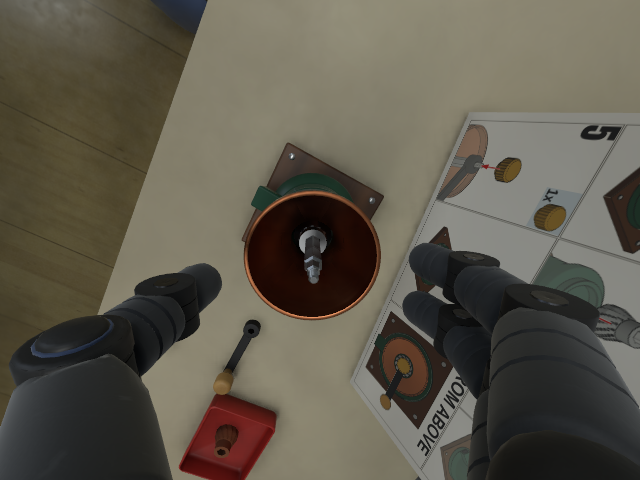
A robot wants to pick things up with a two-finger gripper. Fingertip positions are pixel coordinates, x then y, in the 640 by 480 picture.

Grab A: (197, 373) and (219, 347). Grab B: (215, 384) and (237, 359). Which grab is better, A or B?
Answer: B

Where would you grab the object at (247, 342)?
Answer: [[208, 360], [251, 371]]

